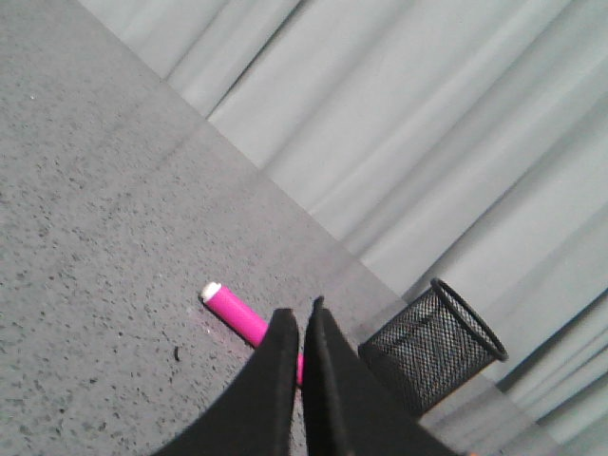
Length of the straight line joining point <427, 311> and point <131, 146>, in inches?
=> About 11.3 in apart.
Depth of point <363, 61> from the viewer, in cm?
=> About 64.5 cm from the camera.
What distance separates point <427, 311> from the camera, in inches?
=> Point <427, 311> sits about 15.8 in away.
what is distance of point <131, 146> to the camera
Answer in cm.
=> It's roughly 39.6 cm from the lens.
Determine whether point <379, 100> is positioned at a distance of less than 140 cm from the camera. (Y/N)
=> Y
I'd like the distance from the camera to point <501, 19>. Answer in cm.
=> The depth is 59.5 cm.
